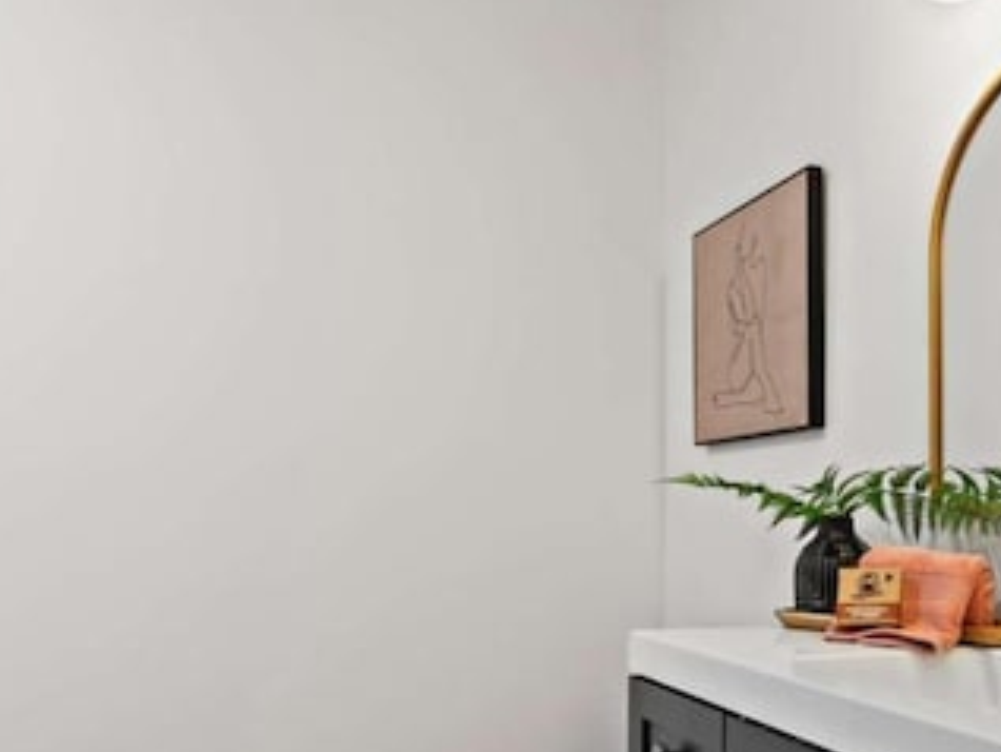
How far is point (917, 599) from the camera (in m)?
1.333
